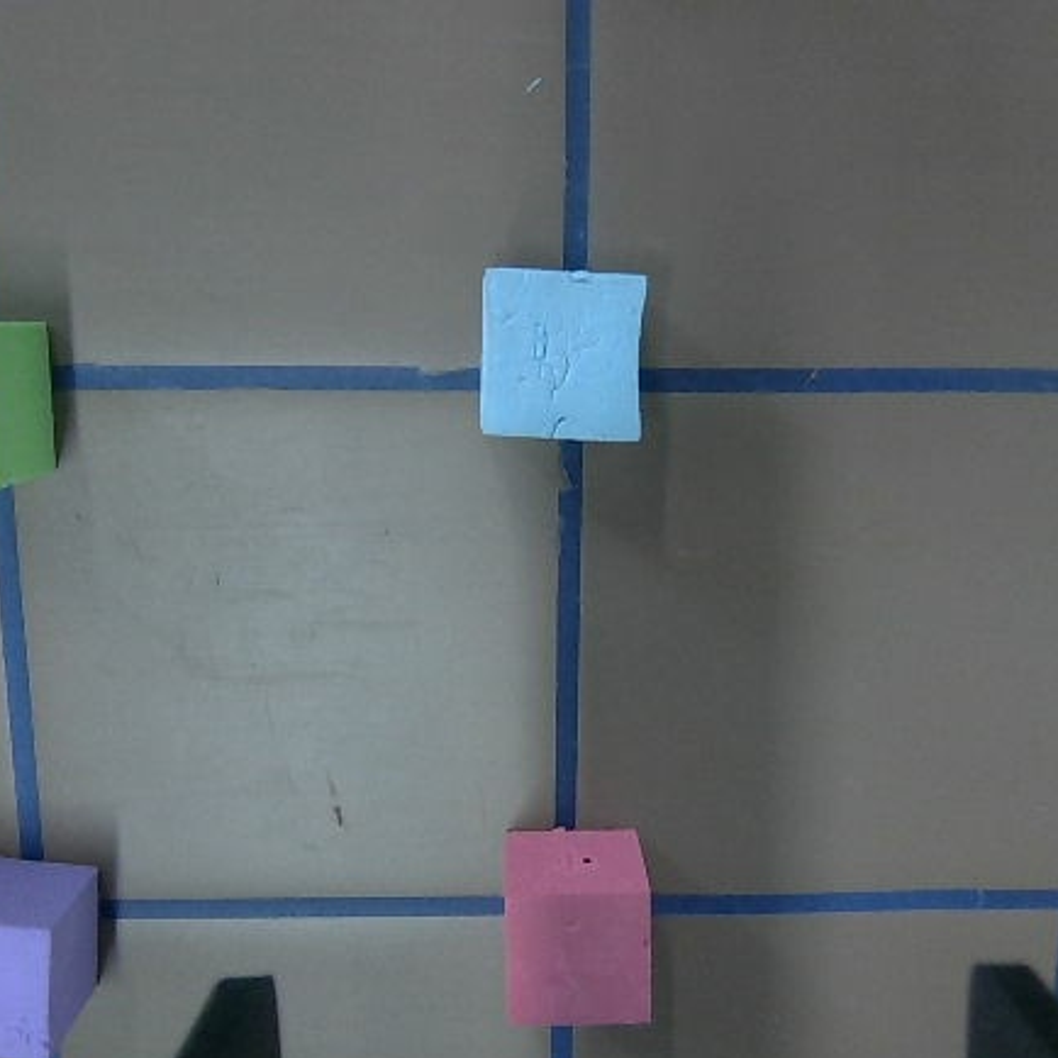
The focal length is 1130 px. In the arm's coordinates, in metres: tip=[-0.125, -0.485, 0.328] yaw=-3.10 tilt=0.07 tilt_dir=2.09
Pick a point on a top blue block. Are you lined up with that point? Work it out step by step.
Top blue block: pixel (561, 330)
Spot straight below the gripper: (537, 588)
Offset right in the image ≈ 0.008 m
Offset up in the image ≈ 0.106 m
Image right, in the arm's axes = (cos(yaw), sin(yaw)) = (cos(-3.10), sin(-3.10)) = (-0.999, -0.042)
Image up, in the arm's axes = (-sin(yaw), cos(yaw)) = (0.042, -0.999)
Move = offset right × image right + offset up × image up = 0.008 × (-0.999, -0.042) + 0.106 × (0.042, -0.999) = (-0.004, -0.106) m
Goal = tip + move = (-0.125, -0.485) + (-0.004, -0.106) = (-0.129, -0.591) m
Length of the move = √((-0.004)² + (-0.106)²) = 0.106 m
Lined up (within 0.02 m)? 0.106 ≥ 0.02, so no
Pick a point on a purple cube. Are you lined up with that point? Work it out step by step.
Purple cube: pixel (3, 937)
Spot straight below the gripper: (537, 588)
Offset right in the image ≈ -0.218 m
Offset up in the image ≈ -0.126 m
Image right, in the arm's axes = (cos(yaw), sin(yaw)) = (cos(-3.10), sin(-3.10)) = (-0.999, -0.042)
Image up, in the arm's axes = (-sin(yaw), cos(yaw)) = (0.042, -0.999)
Move = offset right × image right + offset up × image up = -0.218 × (-0.999, -0.042) + (-0.126) × (0.042, -0.999) = (0.212, 0.135) m
Goal = tip + move = (-0.125, -0.485) + (0.212, 0.135) = (0.087, -0.350) m
Length of the move = √(0.212² + 0.135²) = 0.251 m
Lined up (within 0.02 m)? 0.251 ≥ 0.02, so no
